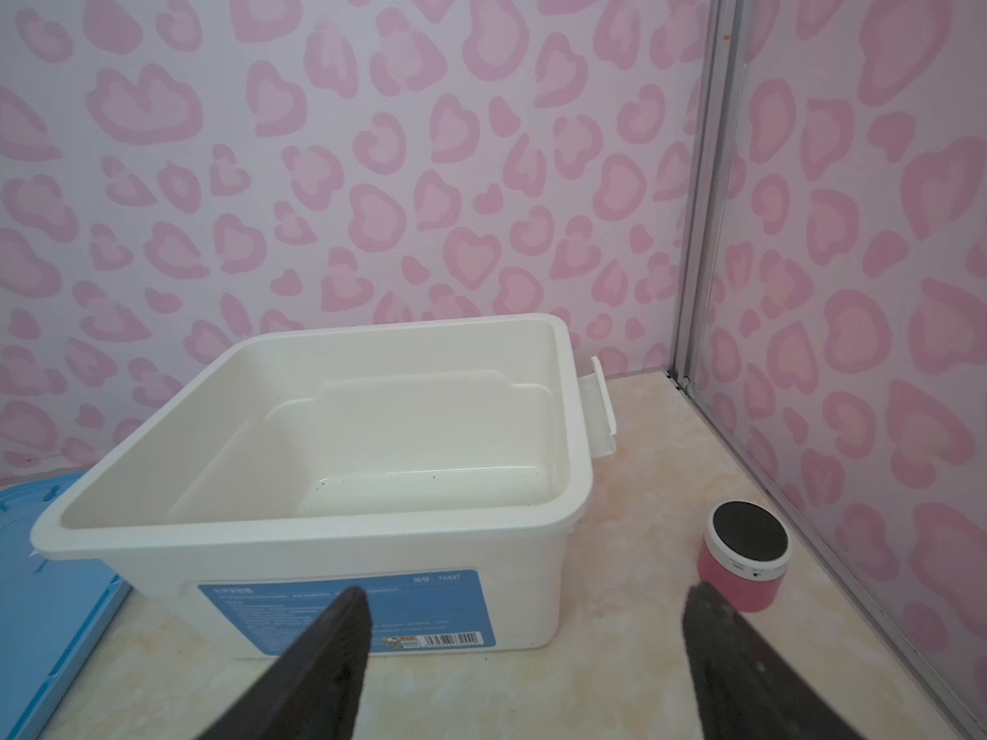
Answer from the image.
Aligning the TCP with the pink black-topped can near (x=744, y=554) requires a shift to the right.
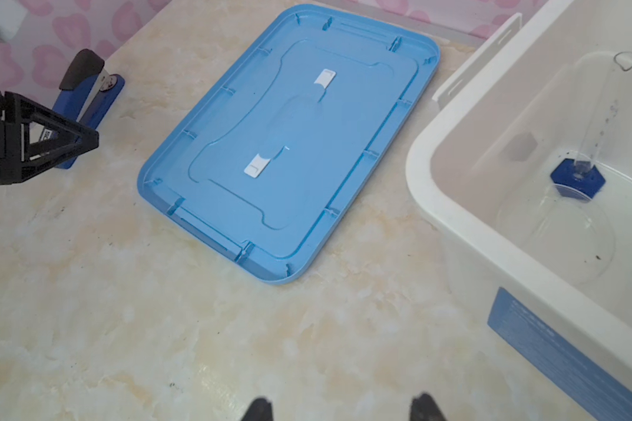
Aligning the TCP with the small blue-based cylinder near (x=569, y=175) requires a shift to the right.
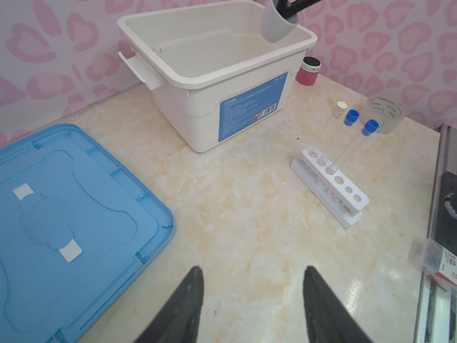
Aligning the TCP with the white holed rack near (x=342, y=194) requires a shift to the right.
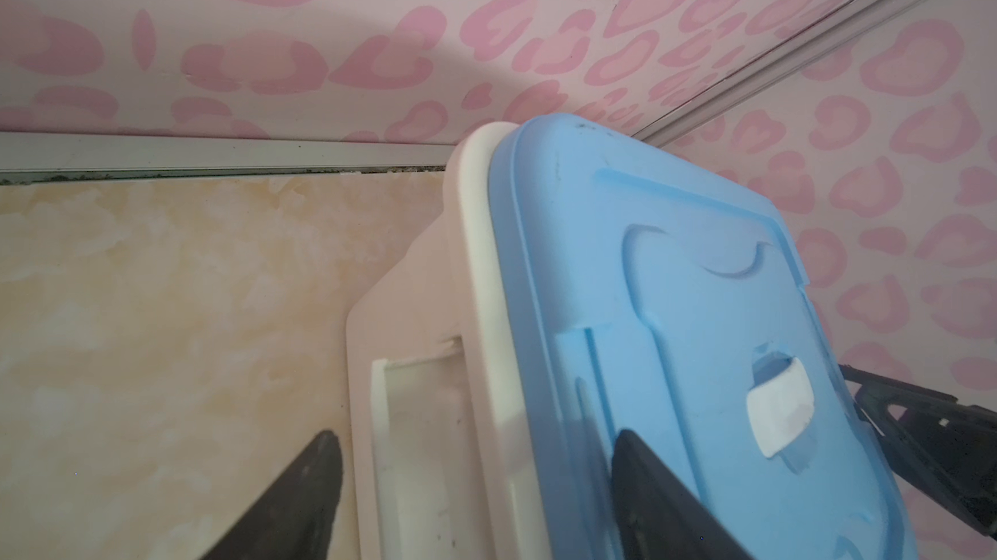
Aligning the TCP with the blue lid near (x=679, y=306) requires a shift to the right.
